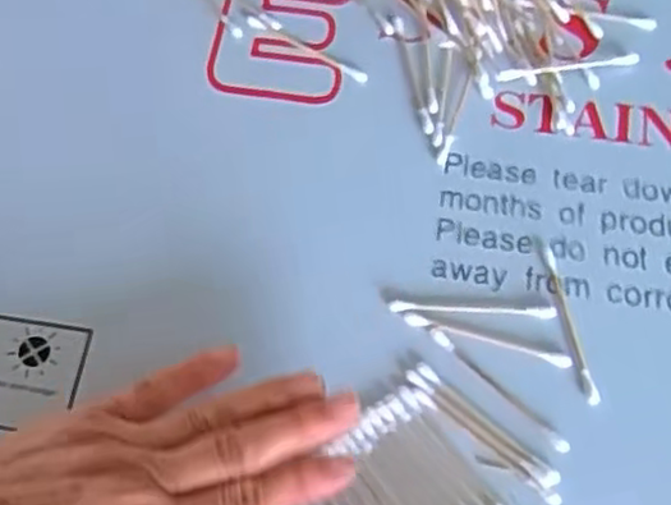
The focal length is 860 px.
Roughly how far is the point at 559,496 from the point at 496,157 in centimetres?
16.2

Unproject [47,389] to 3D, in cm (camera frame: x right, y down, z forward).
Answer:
(-12.7, 6.0, 37.7)

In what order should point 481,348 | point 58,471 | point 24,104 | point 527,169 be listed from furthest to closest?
point 24,104 > point 527,169 > point 481,348 > point 58,471

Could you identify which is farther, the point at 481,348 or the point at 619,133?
the point at 619,133

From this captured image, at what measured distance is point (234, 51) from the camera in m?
0.453

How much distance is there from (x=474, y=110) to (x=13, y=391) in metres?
0.257

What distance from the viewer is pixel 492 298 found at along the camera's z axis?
1.298ft

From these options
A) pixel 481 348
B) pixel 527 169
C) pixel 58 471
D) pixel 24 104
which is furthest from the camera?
pixel 24 104

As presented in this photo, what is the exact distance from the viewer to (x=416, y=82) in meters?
0.442

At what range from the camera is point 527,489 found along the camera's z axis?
358 mm

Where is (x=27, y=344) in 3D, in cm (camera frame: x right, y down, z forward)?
(-13.9, 4.1, 38.4)

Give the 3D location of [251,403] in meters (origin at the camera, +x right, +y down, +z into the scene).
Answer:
(-0.033, 0.059, 0.336)

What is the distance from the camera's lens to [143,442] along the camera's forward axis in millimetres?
330

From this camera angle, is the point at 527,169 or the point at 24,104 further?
the point at 24,104

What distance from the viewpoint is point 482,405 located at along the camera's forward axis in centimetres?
37.4

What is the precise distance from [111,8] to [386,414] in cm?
27.6

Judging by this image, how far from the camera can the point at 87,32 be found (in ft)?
1.579

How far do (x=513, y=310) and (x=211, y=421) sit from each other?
14.7 cm

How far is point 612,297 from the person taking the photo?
0.397 metres

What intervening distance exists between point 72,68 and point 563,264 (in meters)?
0.287

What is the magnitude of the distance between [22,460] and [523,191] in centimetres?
25.4

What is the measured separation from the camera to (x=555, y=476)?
0.358 m
